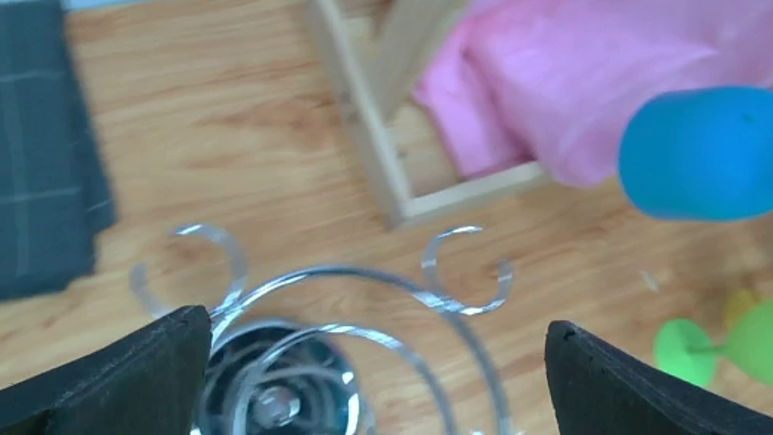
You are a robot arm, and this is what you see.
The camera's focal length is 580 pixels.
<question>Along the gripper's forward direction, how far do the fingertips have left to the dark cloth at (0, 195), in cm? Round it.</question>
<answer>23 cm</answer>
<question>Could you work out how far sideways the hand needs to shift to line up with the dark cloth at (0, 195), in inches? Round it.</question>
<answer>11 in to the left</answer>
